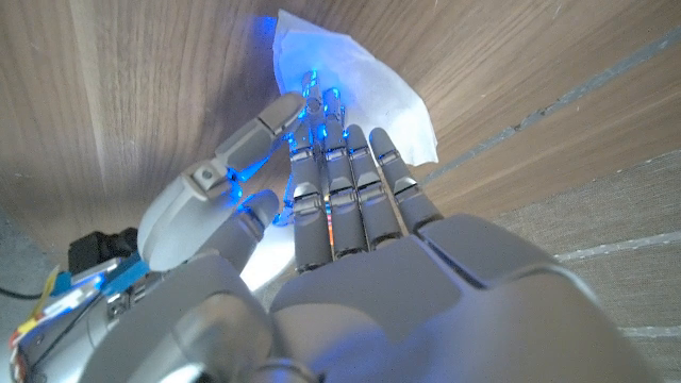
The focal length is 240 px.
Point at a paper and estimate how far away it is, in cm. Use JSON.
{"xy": [381, 101], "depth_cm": 20.4}
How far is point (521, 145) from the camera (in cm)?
28.6
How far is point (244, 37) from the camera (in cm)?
15.9
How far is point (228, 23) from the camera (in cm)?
15.3
